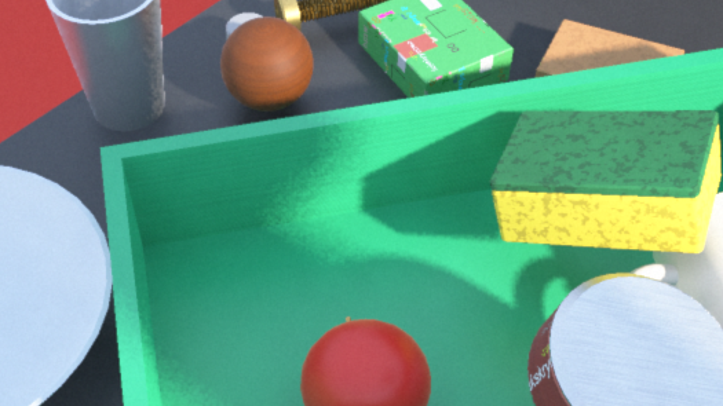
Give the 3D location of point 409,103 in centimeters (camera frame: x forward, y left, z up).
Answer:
(55.4, -2.5, 5.2)

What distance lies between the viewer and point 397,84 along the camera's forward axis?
67.4 centimetres

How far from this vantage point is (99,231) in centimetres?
53.8

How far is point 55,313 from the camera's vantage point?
54.2 centimetres

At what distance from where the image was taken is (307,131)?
0.543 m

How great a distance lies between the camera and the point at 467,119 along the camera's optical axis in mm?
564

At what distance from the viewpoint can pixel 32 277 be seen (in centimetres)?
56.1

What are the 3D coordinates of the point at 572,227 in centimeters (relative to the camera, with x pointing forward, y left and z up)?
(50.9, -10.1, -1.2)

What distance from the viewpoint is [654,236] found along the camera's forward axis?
1.620ft

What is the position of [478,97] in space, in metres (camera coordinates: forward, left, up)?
(0.558, -0.062, 0.056)

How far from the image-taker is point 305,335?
0.541 metres

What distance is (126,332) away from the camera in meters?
0.454
